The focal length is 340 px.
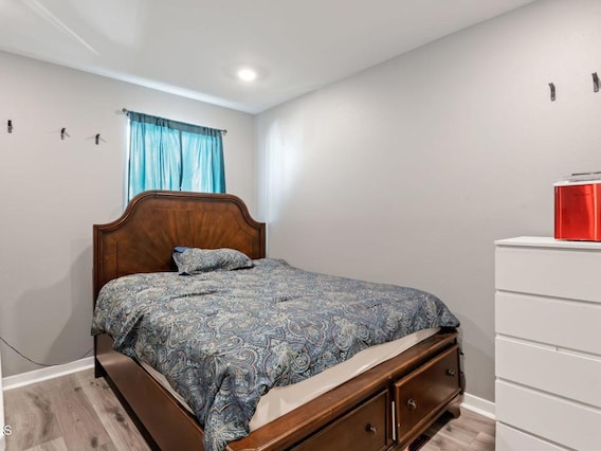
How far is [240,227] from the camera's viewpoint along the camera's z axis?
367cm

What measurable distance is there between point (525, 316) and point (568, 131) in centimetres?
106

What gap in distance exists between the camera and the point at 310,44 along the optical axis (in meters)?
2.47

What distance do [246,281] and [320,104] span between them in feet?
5.99

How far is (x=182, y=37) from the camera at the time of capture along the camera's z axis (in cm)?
237

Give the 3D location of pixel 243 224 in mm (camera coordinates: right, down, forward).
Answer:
(-613, -6, 3699)

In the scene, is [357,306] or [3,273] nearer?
[357,306]

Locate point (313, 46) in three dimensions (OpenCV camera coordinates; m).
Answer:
(0.10, -1.31, 2.48)

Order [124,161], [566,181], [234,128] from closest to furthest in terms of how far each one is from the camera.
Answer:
1. [566,181]
2. [124,161]
3. [234,128]

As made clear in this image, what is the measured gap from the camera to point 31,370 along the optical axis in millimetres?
2691

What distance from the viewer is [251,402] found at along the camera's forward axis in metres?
1.18

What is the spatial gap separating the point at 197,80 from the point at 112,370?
8.00 ft

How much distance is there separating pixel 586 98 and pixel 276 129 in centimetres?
271

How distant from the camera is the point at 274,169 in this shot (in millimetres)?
3830

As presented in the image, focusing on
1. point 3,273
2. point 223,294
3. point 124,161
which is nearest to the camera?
point 223,294

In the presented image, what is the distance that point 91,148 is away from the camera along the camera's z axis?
297 centimetres

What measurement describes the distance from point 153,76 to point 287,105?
4.29 feet

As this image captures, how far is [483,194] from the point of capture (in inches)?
85.5

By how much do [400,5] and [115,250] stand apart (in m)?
2.77

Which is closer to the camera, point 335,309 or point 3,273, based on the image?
point 335,309

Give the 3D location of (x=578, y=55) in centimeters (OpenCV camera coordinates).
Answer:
(150, -91, 181)

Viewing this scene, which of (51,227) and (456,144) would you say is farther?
(51,227)

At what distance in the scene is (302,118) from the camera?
347cm
